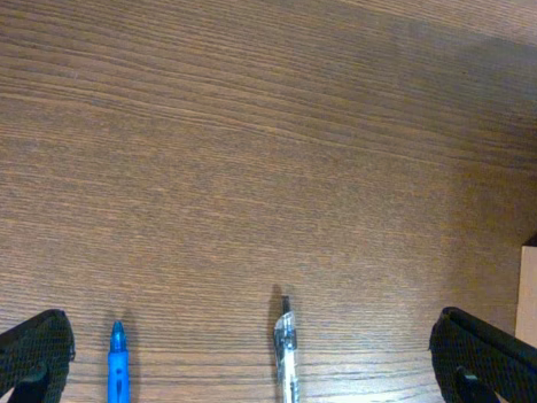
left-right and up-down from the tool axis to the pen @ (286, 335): Right 1.9 cm, down 11.2 cm.
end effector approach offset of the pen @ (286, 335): 10.4 cm.
